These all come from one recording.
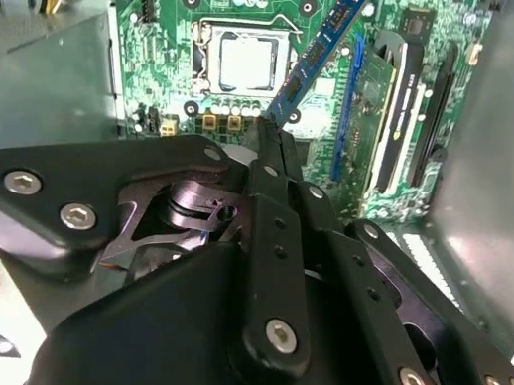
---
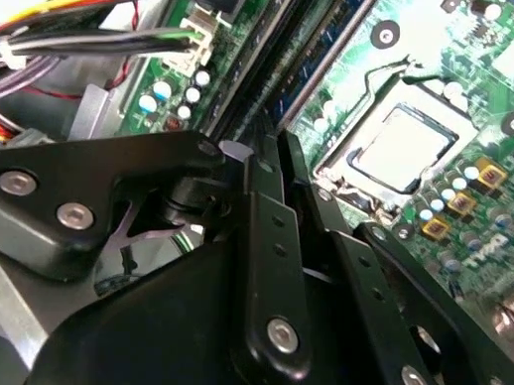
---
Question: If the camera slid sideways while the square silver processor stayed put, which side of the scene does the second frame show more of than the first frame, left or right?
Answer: left

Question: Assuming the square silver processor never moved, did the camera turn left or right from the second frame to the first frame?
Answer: right

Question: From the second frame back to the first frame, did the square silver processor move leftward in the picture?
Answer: yes

